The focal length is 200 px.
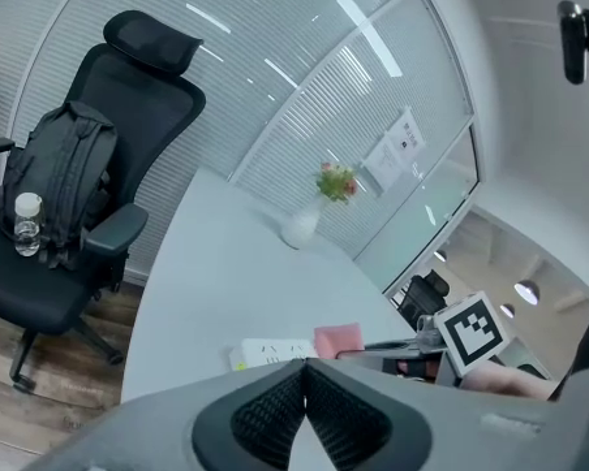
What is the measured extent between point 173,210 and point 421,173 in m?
1.666

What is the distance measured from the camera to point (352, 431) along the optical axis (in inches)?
2.02

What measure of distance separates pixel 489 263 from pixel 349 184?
573.5 cm

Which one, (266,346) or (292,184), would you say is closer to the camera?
(266,346)

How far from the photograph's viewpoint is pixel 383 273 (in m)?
1.828

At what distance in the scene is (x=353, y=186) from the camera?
23.97 inches

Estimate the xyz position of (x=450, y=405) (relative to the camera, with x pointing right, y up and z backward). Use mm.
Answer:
(51, -55, -39)

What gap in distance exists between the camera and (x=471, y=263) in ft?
13.170

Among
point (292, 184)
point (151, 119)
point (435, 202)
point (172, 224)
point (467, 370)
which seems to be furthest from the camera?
point (435, 202)

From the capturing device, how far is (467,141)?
4.720ft

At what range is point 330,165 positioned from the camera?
1.992 ft

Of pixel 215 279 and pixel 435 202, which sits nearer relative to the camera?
pixel 215 279

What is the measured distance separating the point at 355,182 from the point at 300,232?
23.7 centimetres

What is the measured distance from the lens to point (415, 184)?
54.53 inches

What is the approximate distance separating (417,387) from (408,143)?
149.1 cm

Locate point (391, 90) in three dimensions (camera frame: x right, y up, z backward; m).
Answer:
(0.539, 0.865, -0.954)

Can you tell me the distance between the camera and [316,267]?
0.651 metres

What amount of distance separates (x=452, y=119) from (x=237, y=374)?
198.5 cm

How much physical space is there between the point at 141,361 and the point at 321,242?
39.23 inches

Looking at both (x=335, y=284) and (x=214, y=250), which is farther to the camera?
(x=335, y=284)

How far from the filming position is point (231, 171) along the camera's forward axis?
2.969 ft

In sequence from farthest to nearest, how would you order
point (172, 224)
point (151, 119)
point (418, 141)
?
1. point (418, 141)
2. point (151, 119)
3. point (172, 224)

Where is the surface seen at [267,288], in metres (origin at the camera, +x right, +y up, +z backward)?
(-0.051, -0.098, -0.356)
